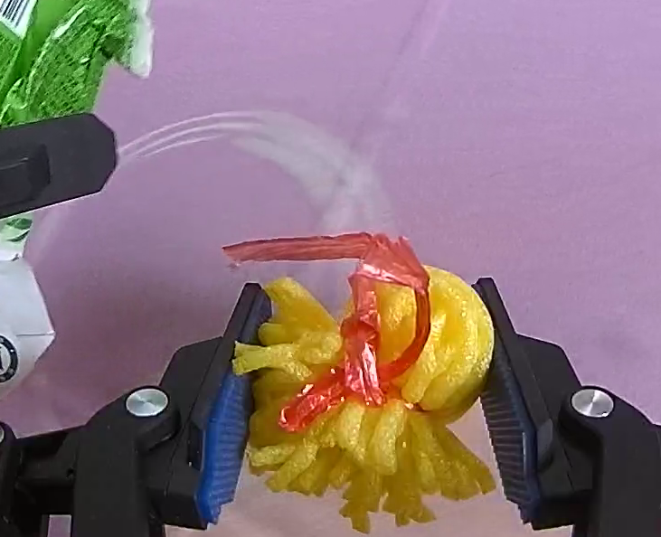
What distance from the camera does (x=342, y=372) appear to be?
9.3 centimetres

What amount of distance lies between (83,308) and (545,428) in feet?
0.55

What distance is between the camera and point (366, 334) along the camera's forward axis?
95 mm

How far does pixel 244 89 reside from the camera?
0.20m

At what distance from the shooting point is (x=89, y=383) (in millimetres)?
179

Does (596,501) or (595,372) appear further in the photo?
(595,372)

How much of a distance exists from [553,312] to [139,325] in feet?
0.42

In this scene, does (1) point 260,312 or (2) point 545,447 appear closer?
(2) point 545,447

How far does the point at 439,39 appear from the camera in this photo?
18.3cm

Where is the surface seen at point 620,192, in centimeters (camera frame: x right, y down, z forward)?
(8.4, -1.9, 14.5)

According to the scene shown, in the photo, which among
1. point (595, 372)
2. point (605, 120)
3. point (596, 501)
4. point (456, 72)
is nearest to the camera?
point (596, 501)

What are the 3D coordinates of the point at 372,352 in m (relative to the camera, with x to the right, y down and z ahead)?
(0.007, 0.014, 0.093)

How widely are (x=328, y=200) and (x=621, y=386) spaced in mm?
103

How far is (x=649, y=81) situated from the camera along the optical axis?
0.498 ft

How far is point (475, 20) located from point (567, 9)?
0.114ft

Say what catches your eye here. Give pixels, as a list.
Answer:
- yellow foam net (394, 392)

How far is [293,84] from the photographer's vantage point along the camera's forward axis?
19.5 centimetres

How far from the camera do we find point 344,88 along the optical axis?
0.616 feet
